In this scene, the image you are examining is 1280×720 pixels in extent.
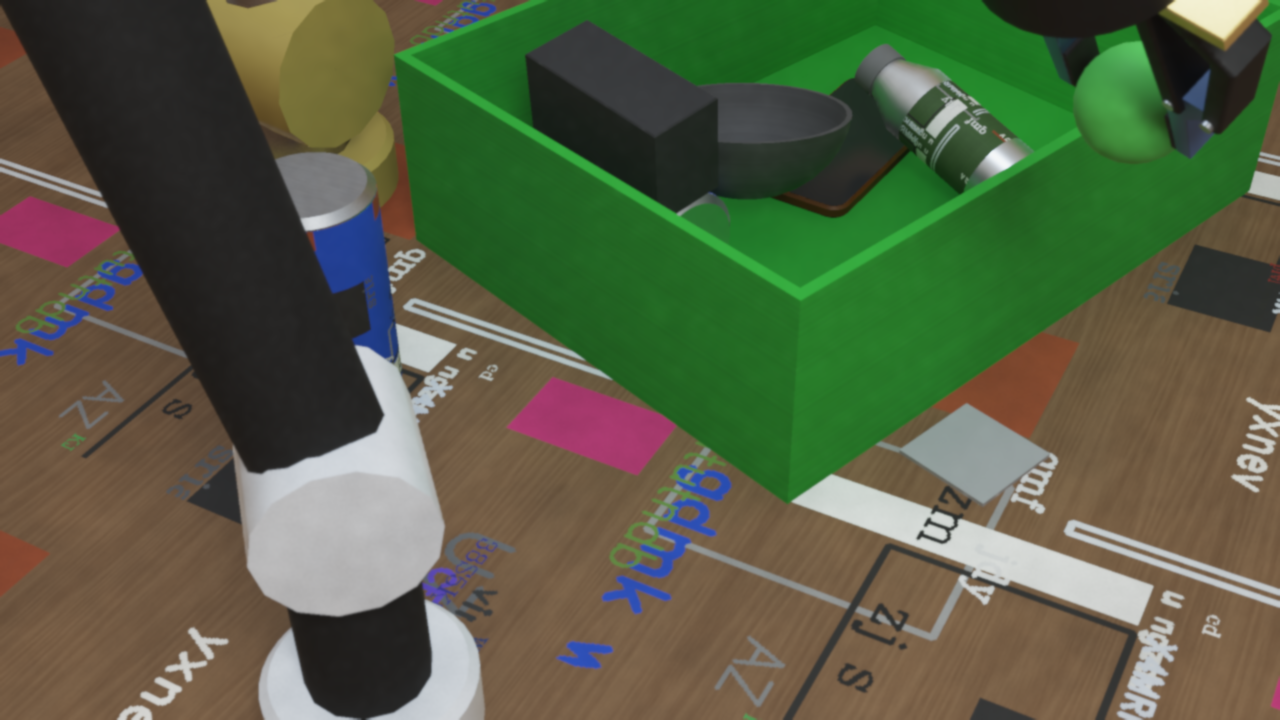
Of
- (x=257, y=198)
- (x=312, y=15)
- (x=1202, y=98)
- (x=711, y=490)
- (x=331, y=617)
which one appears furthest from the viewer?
(x=312, y=15)

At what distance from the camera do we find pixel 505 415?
79.8 centimetres

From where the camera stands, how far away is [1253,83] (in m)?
0.485

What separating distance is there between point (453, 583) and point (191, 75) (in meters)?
0.330

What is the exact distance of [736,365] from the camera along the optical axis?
0.727 m

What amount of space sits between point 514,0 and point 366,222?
47.0 centimetres

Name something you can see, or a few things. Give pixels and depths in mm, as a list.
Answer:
- box (625, 114): 782 mm
- tile (974, 454): 768 mm

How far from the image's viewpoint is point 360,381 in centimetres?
52.6

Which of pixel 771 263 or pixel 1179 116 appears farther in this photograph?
pixel 771 263

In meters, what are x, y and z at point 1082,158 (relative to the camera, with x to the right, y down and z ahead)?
(0.220, -0.100, 0.784)

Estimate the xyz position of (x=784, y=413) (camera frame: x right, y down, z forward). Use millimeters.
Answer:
(65, 24, 715)

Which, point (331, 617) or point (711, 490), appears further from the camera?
point (711, 490)

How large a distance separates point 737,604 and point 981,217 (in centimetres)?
21.6

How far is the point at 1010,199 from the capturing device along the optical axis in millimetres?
754

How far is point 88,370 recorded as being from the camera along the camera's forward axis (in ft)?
2.723

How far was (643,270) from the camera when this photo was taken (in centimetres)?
75.2

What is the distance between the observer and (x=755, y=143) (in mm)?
823

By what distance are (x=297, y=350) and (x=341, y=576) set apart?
9.0 cm
